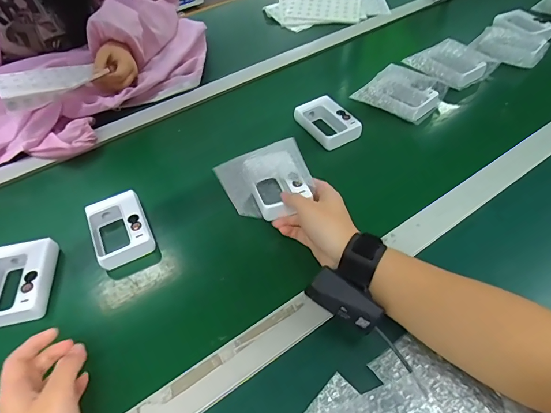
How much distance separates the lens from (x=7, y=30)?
0.649 metres

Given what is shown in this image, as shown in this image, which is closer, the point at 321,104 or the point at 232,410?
the point at 232,410

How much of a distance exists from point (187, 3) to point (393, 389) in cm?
250.5

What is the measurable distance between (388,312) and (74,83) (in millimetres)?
576

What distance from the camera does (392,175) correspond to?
706 mm

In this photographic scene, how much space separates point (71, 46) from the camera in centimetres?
71.4

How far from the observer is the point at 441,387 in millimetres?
331

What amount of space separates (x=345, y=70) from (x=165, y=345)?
4.900ft

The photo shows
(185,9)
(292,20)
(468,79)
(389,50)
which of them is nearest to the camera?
(468,79)

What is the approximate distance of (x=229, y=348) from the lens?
37.1 cm

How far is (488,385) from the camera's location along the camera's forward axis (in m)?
0.318

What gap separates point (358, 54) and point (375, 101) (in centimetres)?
108.2

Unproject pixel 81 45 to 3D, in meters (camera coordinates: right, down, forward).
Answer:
(-0.373, -0.309, 0.720)

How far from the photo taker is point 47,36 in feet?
2.266

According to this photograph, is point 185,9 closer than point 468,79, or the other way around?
point 468,79

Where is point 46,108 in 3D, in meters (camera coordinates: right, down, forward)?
(-0.366, -0.157, 0.598)

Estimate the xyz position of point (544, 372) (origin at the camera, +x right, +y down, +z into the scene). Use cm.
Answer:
(20.7, 12.8, 28.5)

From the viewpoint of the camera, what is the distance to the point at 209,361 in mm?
366

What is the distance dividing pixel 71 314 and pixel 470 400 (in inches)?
16.00

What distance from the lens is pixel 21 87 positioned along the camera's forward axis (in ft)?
1.853

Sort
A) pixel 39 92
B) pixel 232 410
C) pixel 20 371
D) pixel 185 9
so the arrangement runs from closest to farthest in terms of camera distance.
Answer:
1. pixel 20 371
2. pixel 232 410
3. pixel 39 92
4. pixel 185 9

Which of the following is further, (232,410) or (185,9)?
(185,9)
